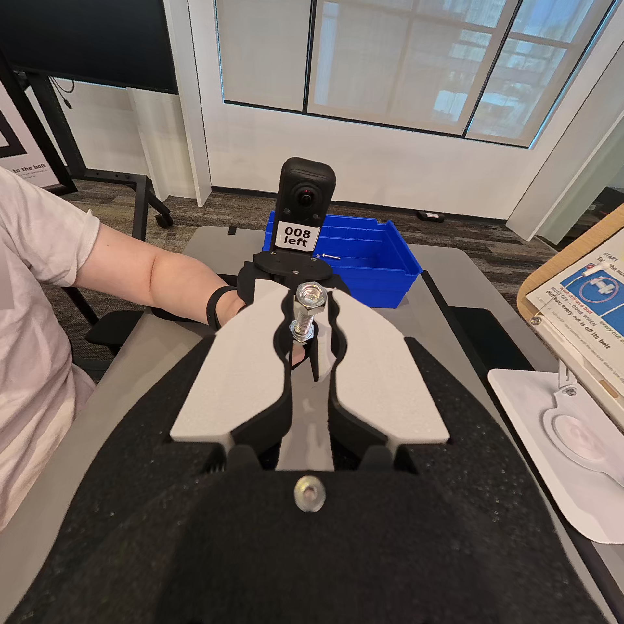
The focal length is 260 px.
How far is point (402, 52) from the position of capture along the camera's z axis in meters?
2.141

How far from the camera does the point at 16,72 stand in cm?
118.6

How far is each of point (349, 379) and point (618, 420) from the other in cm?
34.1

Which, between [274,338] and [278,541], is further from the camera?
[274,338]

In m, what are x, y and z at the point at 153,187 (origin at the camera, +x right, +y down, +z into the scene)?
(-1.387, -1.096, 2.296)

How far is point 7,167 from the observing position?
0.532 meters

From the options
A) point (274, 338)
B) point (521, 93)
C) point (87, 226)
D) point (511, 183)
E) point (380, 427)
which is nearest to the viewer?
point (380, 427)

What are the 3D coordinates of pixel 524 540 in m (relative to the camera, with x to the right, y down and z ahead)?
(0.038, 0.041, 0.047)

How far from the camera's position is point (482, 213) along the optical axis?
119.00 inches

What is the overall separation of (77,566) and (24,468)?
399mm

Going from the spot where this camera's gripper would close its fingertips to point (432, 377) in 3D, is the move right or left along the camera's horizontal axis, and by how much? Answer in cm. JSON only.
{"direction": "right", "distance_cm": 3.7}

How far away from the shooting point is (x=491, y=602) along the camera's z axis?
38 millimetres

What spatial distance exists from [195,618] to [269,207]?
9.296 ft

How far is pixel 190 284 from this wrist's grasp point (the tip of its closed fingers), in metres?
0.314

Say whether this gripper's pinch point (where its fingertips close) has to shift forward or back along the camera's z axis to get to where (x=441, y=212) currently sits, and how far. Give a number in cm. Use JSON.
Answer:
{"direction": "forward", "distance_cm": 285.7}

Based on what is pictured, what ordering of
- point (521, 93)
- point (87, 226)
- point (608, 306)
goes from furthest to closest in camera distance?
point (521, 93) > point (87, 226) > point (608, 306)

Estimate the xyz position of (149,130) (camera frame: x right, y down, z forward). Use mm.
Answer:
(-1332, -1489, 2148)

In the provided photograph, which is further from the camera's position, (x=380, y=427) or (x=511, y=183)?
(x=511, y=183)

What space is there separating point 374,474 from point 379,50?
9.980ft

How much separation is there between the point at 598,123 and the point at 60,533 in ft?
12.109

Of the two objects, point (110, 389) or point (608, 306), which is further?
point (110, 389)

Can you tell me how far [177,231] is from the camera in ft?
6.804

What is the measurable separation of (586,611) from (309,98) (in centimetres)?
297.3

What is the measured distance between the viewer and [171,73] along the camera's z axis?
1169mm

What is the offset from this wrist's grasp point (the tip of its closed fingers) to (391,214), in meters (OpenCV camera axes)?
(0.878, -1.068, 2.746)

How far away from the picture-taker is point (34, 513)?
255 millimetres

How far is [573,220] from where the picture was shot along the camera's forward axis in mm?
2712
